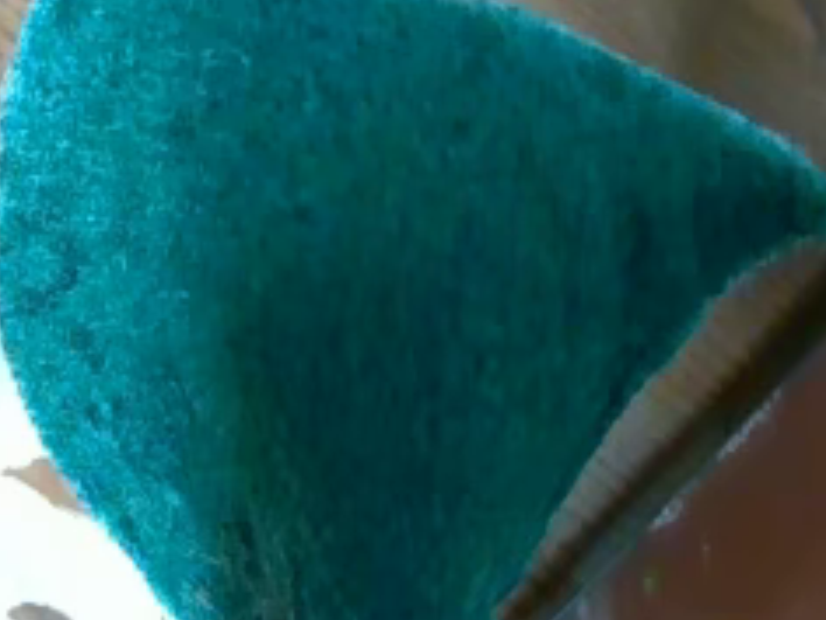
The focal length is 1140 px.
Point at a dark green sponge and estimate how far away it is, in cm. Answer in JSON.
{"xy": [383, 225], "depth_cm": 9.0}
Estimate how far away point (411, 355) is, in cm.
8.8
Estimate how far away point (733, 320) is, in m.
0.292
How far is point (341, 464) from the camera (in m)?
0.087
